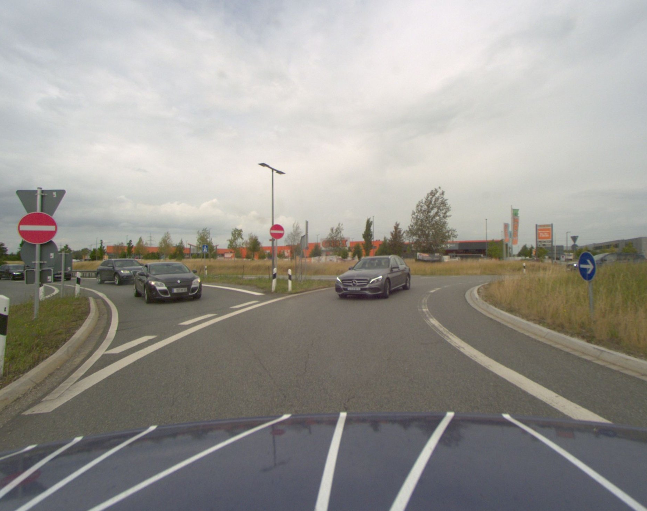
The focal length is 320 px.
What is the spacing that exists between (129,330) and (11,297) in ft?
45.7

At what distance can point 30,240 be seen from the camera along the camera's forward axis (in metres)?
7.67

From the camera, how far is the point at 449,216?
42524mm

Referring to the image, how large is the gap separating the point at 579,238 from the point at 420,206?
1882 cm

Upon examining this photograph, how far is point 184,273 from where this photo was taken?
12425mm

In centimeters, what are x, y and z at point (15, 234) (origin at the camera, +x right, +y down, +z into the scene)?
(-689, -47, 761)

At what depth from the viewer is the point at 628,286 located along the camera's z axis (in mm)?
7809

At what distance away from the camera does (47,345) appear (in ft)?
20.2

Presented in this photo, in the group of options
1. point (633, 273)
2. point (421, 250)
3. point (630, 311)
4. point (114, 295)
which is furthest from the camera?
point (421, 250)

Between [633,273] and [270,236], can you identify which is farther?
[270,236]

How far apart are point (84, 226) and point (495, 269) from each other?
102 ft

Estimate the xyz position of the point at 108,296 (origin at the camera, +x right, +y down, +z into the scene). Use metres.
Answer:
(-9.58, 1.83, 14.93)

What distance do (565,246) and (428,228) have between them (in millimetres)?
45999

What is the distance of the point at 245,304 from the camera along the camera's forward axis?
11.1 metres

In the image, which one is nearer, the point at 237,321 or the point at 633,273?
the point at 237,321

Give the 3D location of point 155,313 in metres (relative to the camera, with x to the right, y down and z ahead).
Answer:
(-5.05, 1.75, 9.96)

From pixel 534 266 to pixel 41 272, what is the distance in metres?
44.2

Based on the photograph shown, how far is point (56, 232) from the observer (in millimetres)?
7796

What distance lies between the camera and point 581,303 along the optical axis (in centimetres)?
776

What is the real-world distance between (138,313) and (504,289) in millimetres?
11686

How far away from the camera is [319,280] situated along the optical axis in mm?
20760

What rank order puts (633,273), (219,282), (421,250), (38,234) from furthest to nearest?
(421,250) > (219,282) > (633,273) > (38,234)
